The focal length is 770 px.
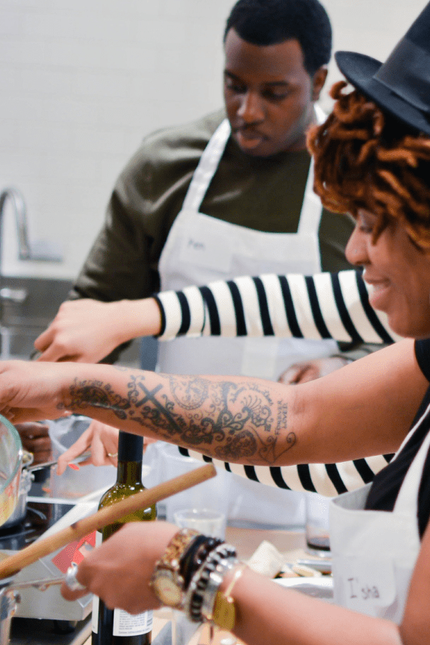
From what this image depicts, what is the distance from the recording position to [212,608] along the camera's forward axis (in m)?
0.70

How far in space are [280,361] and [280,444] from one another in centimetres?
99

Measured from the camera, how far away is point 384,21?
3.17 m

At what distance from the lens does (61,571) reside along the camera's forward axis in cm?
108

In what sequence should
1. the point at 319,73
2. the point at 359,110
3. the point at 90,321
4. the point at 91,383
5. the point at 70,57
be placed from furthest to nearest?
the point at 70,57 → the point at 319,73 → the point at 90,321 → the point at 91,383 → the point at 359,110

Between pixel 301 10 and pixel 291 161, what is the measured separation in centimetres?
42

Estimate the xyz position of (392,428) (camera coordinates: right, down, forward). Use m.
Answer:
(0.26, 0.15, 1.13)

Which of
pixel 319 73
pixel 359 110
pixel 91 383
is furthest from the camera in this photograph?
pixel 319 73

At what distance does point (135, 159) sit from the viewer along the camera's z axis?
223cm

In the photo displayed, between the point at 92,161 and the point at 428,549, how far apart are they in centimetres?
287

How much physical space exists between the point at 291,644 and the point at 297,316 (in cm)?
100

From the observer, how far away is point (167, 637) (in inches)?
45.1

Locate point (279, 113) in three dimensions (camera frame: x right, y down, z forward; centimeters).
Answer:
(17, -54, 195)

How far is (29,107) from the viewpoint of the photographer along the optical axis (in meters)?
3.29

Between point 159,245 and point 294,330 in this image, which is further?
point 159,245

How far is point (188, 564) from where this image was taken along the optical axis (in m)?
0.71

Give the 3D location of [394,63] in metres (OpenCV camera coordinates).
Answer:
(0.18, -0.26, 0.76)

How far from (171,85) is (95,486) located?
2229 mm

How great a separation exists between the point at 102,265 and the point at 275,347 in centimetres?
54

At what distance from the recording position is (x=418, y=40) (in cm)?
75

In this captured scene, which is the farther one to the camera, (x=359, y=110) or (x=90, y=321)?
(x=90, y=321)

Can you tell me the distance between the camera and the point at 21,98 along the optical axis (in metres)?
3.29

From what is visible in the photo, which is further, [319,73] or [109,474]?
[319,73]
